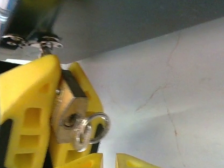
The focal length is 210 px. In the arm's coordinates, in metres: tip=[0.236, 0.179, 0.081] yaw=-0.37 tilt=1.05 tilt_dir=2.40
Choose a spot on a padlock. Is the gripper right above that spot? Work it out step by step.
Padlock: at (66, 114)
Where the gripper would land: (207, 133)
Offset right in the image ≈ -0.018 m
Offset up in the image ≈ 0.020 m
Image right, in the arm's axes = (cos(yaw), sin(yaw)) = (cos(-0.37), sin(-0.37)) = (0.932, -0.362)
Image up, in the arm's axes = (-sin(yaw), cos(yaw)) = (0.362, 0.932)
Move = offset right × image right + offset up × image up = -0.018 × (0.932, -0.362) + 0.020 × (0.362, 0.932) = (-0.010, 0.025) m
Target = tip + move = (0.236, 0.179) + (-0.010, 0.025) = (0.226, 0.204) m
Length of the move = √((-0.010)² + 0.025²) = 0.027 m
Lined up (within 0.02 m)? 0.027 ≥ 0.02, so no
